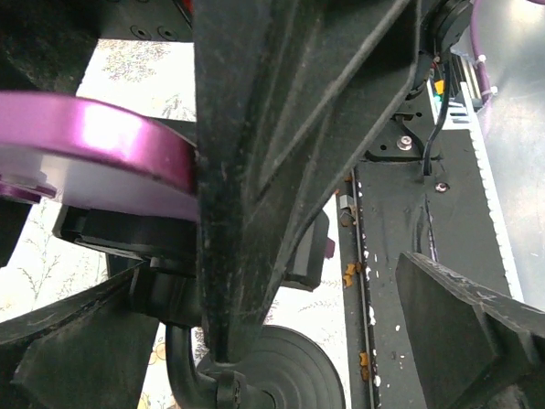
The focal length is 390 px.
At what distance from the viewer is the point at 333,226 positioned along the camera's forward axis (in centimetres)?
34.5

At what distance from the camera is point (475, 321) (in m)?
0.084

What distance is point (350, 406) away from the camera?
282 mm

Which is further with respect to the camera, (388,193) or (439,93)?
(439,93)

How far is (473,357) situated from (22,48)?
0.449 ft

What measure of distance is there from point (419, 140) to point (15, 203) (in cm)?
33.8

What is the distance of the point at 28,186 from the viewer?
8.5 cm

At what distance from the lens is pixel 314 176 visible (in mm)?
88

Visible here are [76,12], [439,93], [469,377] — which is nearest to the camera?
[469,377]

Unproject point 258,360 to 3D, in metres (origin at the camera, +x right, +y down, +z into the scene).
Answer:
(-0.010, 0.114, 0.287)

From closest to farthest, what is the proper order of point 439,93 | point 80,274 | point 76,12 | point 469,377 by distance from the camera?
point 469,377, point 76,12, point 80,274, point 439,93

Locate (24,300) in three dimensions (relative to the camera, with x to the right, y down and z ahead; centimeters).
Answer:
(-19.6, 7.6, 31.6)

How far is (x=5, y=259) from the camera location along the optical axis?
0.368 feet

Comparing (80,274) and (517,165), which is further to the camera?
(517,165)

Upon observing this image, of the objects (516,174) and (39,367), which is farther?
(516,174)

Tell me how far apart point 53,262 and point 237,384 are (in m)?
0.262

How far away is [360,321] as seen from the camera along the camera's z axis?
0.310 metres

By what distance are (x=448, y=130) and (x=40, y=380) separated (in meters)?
0.393

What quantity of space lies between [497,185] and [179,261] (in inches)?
13.79

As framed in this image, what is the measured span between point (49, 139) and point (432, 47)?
1.098 ft

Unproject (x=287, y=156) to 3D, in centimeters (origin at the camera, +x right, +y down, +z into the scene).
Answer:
(0.3, -0.8, 6.8)

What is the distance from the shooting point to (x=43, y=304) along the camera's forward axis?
12.41 inches

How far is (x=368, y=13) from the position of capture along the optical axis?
0.071 m
